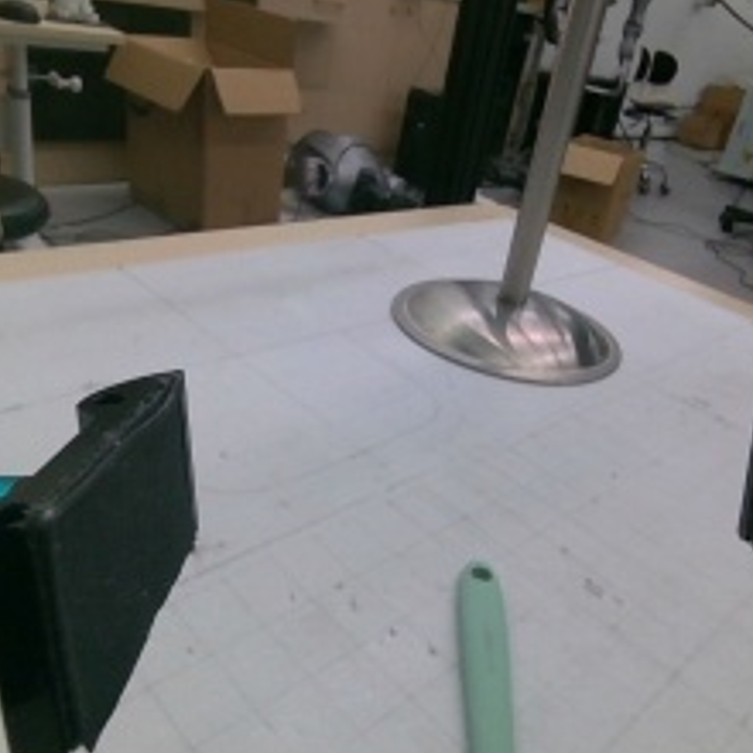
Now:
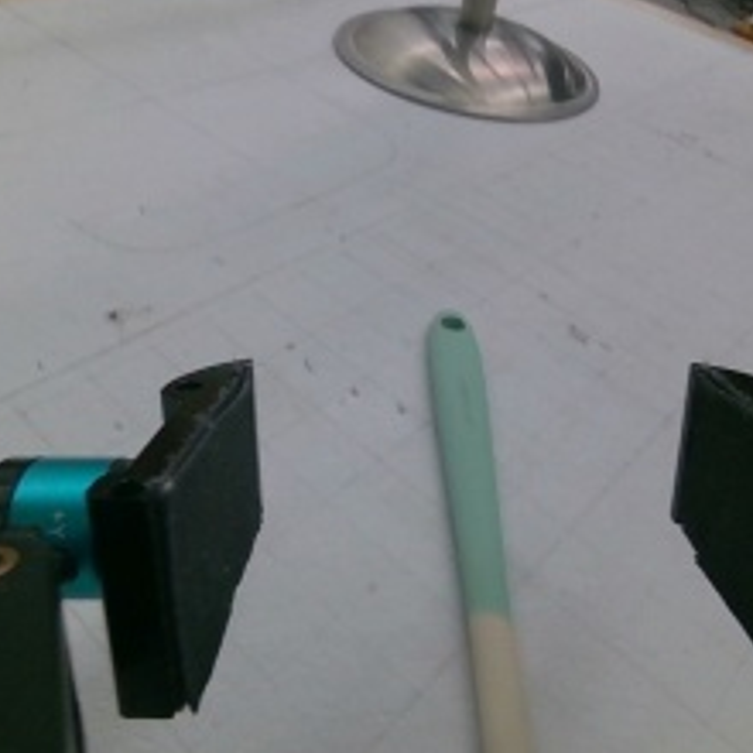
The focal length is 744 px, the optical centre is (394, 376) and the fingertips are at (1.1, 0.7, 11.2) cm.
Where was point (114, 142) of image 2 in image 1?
[204, 392]
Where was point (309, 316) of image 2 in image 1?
[357, 559]
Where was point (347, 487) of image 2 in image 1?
[381, 722]
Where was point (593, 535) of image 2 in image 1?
out of view
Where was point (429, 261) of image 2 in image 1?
[463, 513]
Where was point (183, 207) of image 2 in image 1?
[256, 453]
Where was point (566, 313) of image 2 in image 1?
[583, 567]
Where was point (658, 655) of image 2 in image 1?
out of view
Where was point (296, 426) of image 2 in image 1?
[340, 661]
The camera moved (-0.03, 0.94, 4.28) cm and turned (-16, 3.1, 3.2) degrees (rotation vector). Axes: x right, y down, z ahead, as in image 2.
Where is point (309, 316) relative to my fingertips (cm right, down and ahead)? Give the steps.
Match in image 1: (357, 559)
Lens distortion: small
With the camera's turn undone = (357, 559) rotated by (16, -3.1, -3.2) degrees = (322, 351)
Shift in y = 351 - 316 = 35 px
Pixels from centre = 351 - 376 = -25 px
Depth = (focal length * move down - pixels from centre * move ahead) / shift = (744 * 0.94 - (-25) * 4.28) / 35 = (699.36 - (-107)) / 35 = 806.36 / 35 = 23.0 cm
Right of the camera = (x - centre x) * depth / focal length = (309 - 394) * 23.0 / 744 = -2.6 cm
Down from the camera = (y - centre y) * depth / focal length = (316 - 376) * 23.0 / 744 = -1.9 cm
Offset = (right, down, depth) - fingertips = (-2.6, -1.9, 23.0) - (1.1, 0.7, 11.2) = (-3.7, -2.6, 11.8) cm
Would closing now pinch that exact spot? no
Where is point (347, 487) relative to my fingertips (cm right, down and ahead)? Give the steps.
Match in image 1: (381, 722)
Lens distortion: small
With the camera's turn undone = (381, 722) rotated by (16, -3.1, -3.2) degrees = (355, 495)
Shift in x = 355 - 347 = 8 px, too small to triangulate
Depth by eye ~ 18.3 cm
Right of the camera = (x - centre x) * depth / focal length = (347 - 394) * 18.3 / 744 = -1.2 cm
Down from the camera = (y - centre y) * depth / focal length = (487 - 376) * 18.3 / 744 = 2.7 cm
Offset = (right, down, depth) - fingertips = (-1.2, 2.7, 18.3) - (1.1, 0.7, 11.2) = (-2.3, 2.0, 7.1) cm
Would closing now pinch that exact spot? no
